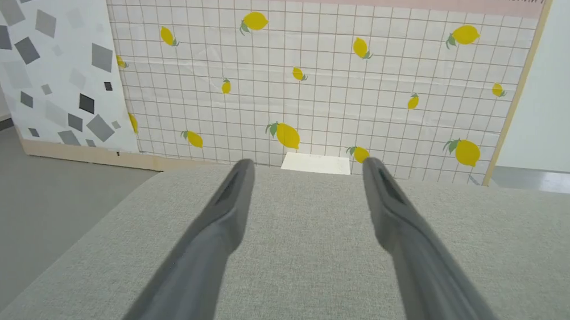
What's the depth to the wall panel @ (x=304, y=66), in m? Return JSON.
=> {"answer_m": 0.843}
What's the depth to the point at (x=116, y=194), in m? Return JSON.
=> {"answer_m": 1.023}
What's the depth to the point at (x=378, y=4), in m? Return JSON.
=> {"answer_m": 0.734}
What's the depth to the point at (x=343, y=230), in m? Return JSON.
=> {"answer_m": 0.321}
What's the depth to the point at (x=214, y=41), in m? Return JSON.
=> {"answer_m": 0.854}
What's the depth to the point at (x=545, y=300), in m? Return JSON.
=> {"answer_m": 0.234}
